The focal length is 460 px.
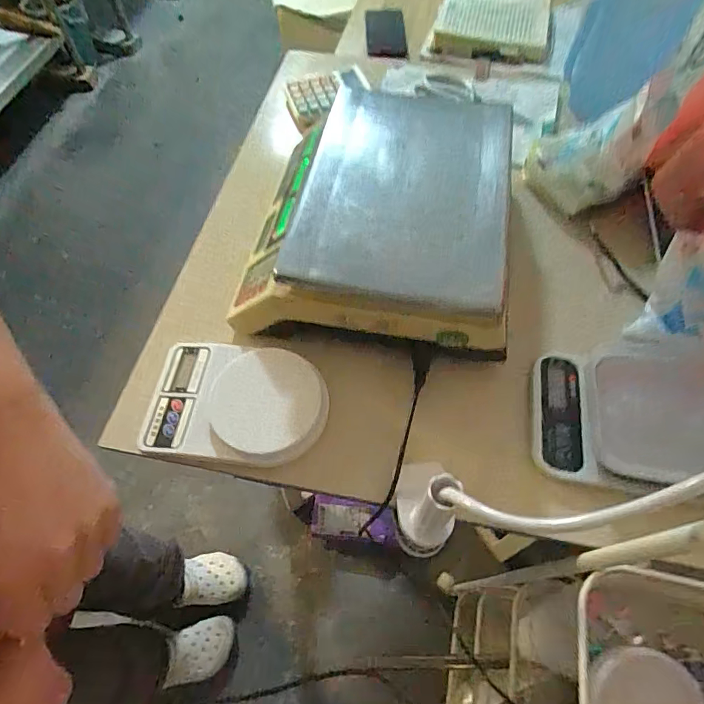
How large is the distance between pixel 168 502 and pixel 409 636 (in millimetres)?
669

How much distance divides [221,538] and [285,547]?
16.6 cm

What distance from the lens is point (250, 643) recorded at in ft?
3.48

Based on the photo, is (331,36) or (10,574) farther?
(331,36)

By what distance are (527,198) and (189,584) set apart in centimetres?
106.9

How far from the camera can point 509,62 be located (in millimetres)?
869

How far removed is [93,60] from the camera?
6.697 feet

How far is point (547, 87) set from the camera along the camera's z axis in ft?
2.69

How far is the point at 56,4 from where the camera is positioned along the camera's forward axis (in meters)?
1.87

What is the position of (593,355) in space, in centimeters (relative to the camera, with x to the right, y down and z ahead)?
(27.0, 0.4, 50.9)

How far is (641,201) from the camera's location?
1.899 feet

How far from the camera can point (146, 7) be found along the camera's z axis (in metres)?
2.14

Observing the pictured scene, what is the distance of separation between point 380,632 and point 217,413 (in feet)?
2.82

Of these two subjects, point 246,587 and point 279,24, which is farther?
point 279,24

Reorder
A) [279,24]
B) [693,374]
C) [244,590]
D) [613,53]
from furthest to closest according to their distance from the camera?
[279,24] > [244,590] > [613,53] > [693,374]

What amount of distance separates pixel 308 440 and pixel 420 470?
0.12 meters

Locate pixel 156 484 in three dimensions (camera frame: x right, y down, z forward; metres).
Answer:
(-0.498, 0.336, 1.159)

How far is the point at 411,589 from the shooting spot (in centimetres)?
108.7

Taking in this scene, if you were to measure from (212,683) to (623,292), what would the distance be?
1.13 m

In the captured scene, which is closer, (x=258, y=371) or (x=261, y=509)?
(x=258, y=371)

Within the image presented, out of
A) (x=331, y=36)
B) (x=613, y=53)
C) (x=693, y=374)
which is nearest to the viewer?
(x=693, y=374)

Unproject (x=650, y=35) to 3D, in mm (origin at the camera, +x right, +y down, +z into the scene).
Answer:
(504, -534, 768)

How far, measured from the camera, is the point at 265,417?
0.47m
